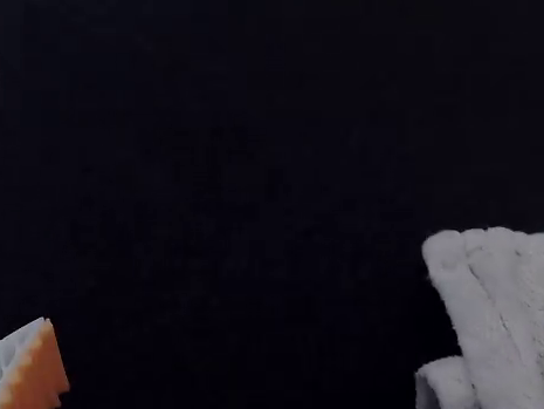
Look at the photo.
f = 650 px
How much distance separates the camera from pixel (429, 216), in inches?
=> Roughly 8.5 in from the viewpoint.
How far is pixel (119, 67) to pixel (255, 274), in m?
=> About 0.122 m apart.
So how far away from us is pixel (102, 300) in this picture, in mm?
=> Close to 207 mm.
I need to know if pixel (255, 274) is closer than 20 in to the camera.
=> yes
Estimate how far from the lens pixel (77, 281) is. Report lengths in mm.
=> I'd say 211 mm.
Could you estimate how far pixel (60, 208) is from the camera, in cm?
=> The depth is 23.0 cm.
